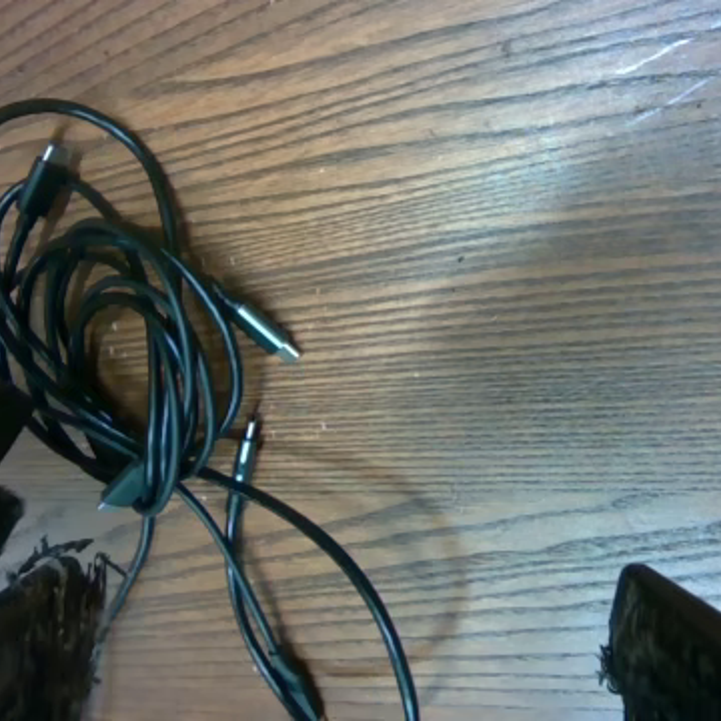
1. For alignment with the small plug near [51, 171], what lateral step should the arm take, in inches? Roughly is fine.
5 in to the left
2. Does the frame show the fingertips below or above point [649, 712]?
above
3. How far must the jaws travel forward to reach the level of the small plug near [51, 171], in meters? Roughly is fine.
about 0.18 m
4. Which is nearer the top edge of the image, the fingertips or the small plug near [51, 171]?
the small plug near [51, 171]
